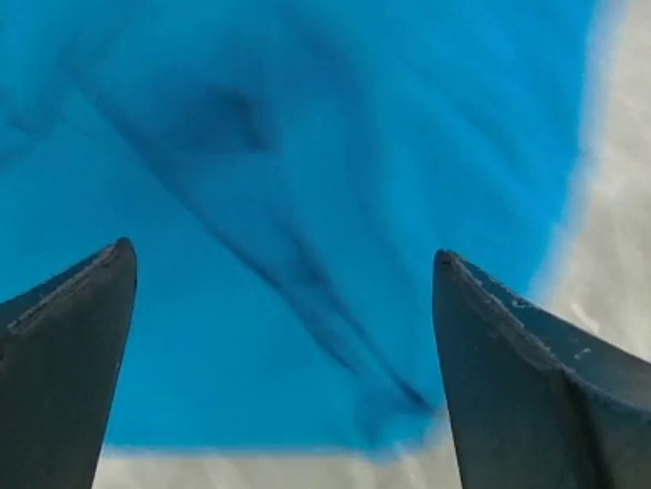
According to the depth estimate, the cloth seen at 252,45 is 29.1 centimeters from the camera.
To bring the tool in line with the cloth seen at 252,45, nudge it left.
